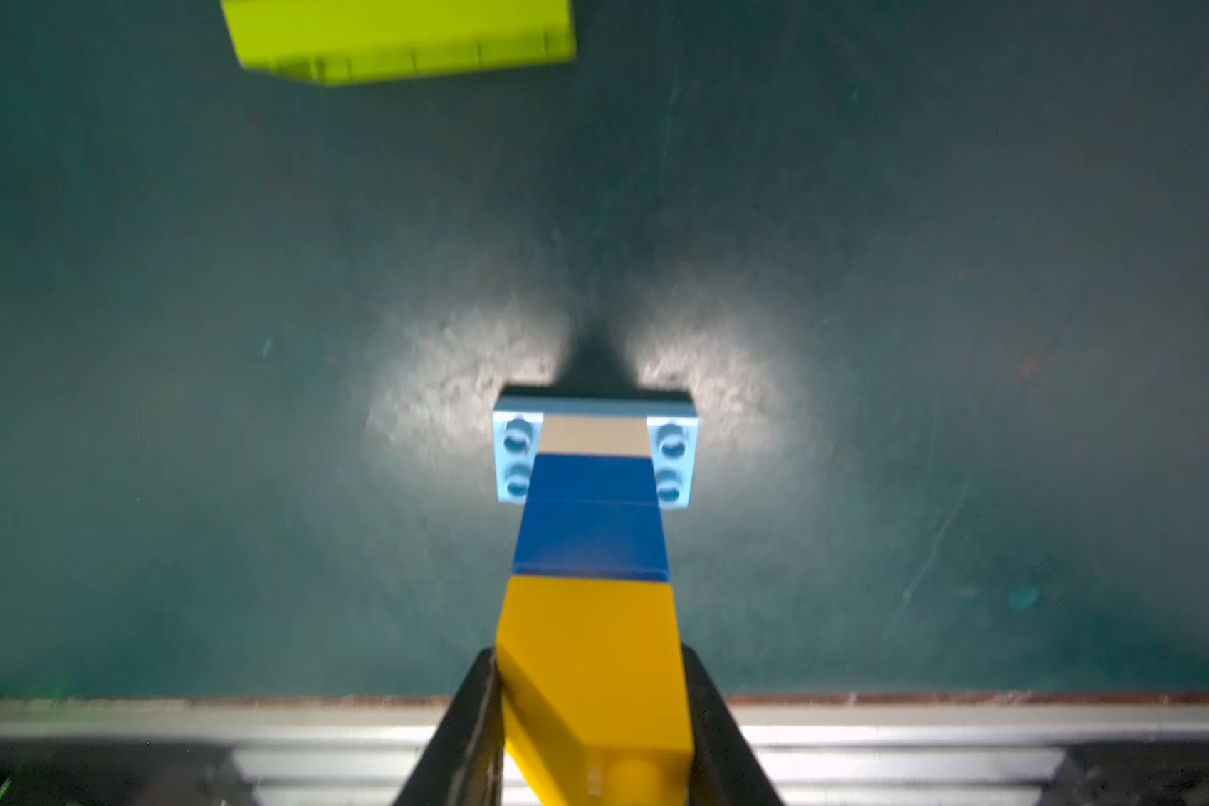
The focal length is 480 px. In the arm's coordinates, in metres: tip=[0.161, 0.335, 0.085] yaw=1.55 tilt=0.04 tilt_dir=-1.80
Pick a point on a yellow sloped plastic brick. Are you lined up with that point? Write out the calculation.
Yellow sloped plastic brick: at (589, 653)
Where the gripper would land: (577, 680)
Offset right in the image ≈ 0.003 m
Offset up in the image ≈ 0.013 m
Image right, in the arm's axes = (cos(yaw), sin(yaw)) = (cos(1.55), sin(1.55)) = (0.021, 1.000)
Image up, in the arm's axes = (-sin(yaw), cos(yaw)) = (-1.000, 0.021)
Move = offset right × image right + offset up × image up = 0.003 × (0.021, 1.000) + 0.013 × (-1.000, 0.021) = (-0.013, 0.003) m
New position = tip + move = (0.161, 0.335) + (-0.013, 0.003) = (0.148, 0.338) m
Length of the move = √((-0.013)² + 0.003²) = 0.013 m
Lined up (within 0.02 m)? 0.013 < 0.02, so yes
